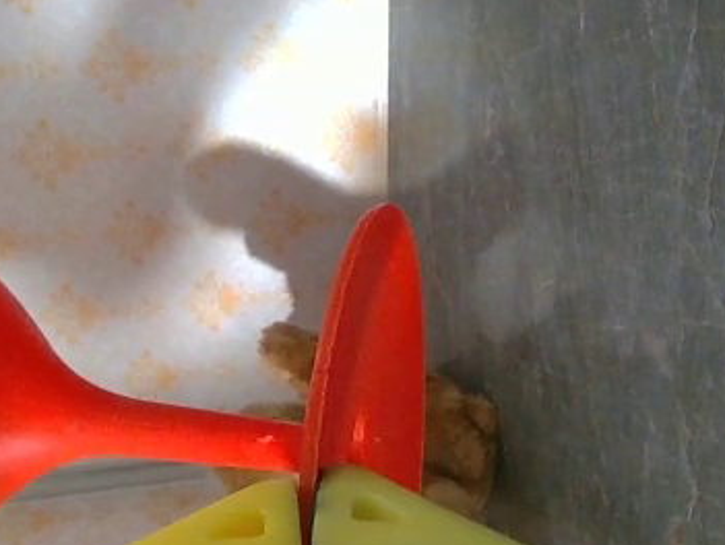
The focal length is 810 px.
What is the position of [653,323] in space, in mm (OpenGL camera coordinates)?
(117, -20, -336)

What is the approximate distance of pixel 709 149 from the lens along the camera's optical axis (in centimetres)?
28.8

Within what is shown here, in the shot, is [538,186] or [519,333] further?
[519,333]

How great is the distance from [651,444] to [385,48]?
0.422 m

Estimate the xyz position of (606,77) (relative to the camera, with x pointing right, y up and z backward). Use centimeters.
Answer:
(10.4, 8.4, -34.8)

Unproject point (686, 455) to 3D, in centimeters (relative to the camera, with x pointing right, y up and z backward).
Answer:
(12.5, -7.0, -32.6)

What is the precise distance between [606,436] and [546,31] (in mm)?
193

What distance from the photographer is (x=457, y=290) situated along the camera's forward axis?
56.1 centimetres

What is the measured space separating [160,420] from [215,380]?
0.645 m

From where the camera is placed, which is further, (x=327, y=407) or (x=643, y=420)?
(x=643, y=420)

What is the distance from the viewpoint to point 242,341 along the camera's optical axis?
29.52 inches

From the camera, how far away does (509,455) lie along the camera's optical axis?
50.5cm

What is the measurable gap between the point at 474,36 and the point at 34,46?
1.128 feet

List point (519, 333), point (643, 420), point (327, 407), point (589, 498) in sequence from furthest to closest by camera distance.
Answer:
point (519, 333) → point (589, 498) → point (643, 420) → point (327, 407)

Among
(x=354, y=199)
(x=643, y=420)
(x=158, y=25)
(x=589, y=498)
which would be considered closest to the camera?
(x=643, y=420)

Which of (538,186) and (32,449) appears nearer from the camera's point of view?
(32,449)

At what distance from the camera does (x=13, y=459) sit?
12.9 cm

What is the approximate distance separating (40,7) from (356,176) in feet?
0.957

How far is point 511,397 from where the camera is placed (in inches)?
19.33

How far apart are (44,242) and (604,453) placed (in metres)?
0.482

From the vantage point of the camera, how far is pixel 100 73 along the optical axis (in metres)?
0.623

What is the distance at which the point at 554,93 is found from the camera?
15.48 inches

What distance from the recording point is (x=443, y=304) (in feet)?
1.954
